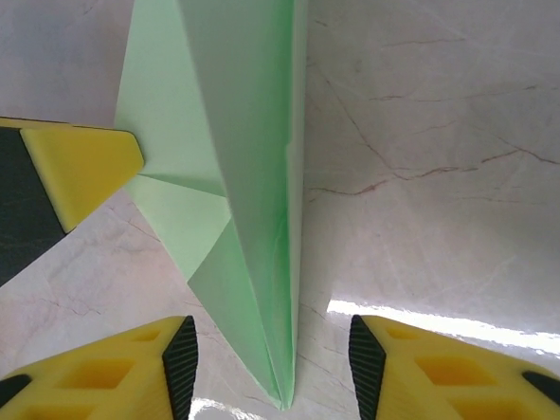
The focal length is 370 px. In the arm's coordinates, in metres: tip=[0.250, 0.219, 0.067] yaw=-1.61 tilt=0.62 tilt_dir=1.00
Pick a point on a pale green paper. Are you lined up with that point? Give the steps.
Pale green paper: pixel (179, 69)
Going straight down, the gripper lands at: (352, 265)
Gap right in the image ≈ -0.058 m
Gap up in the image ≈ 0.074 m
Image right, in the arm's axes = (cos(yaw), sin(yaw)) = (cos(-1.61), sin(-1.61)) = (-0.039, -0.999)
Image up, in the arm's axes = (-sin(yaw), cos(yaw)) = (0.999, -0.039)
Move = gap right * image right + gap up * image up = -0.058 * (-0.039, -0.999) + 0.074 * (0.999, -0.039) = (0.076, 0.055) m
Target = tip + move = (0.250, 0.219) + (0.076, 0.055) = (0.326, 0.274) m
Distance to move = sqrt(0.076^2 + 0.055^2) = 0.094 m
Lined up (within 0.02 m)? 0.094 >= 0.02, so no
